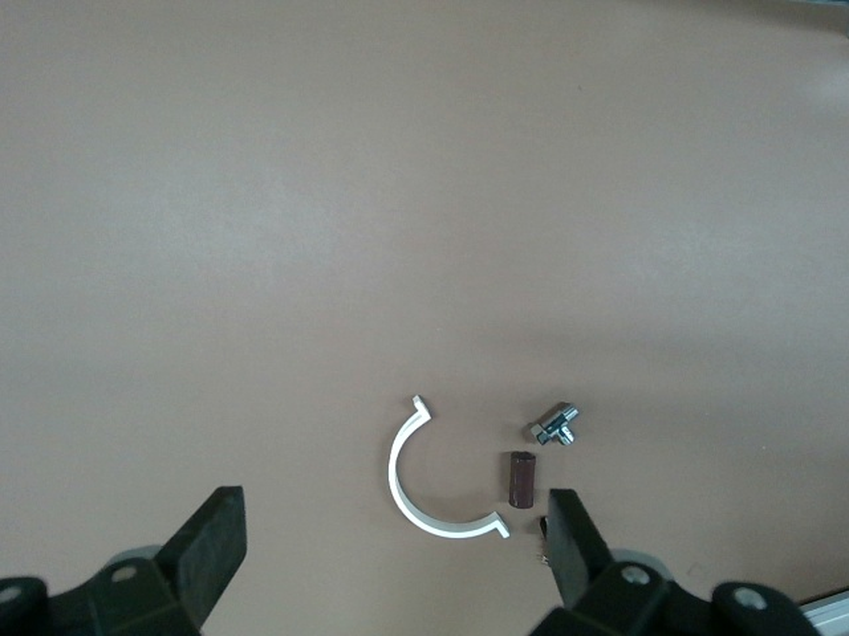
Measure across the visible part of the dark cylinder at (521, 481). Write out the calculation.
Real span: about 6.6 cm
Opposite edges: (520, 508), (523, 452)
Span in the image = sqrt((523 - 520)^2 + (508 - 452)^2) = 56 px
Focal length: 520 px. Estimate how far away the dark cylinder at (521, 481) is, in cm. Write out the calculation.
Depth = focal length * real span / span in the image = 520 * 6.6 / 56 = 61.3 cm
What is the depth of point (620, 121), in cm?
58.9
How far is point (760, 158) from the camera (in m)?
0.596
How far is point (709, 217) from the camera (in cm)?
60.1
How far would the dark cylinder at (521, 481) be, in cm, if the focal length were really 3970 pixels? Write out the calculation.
Depth = focal length * real span / span in the image = 3970 * 6.6 / 56 = 467.9 cm
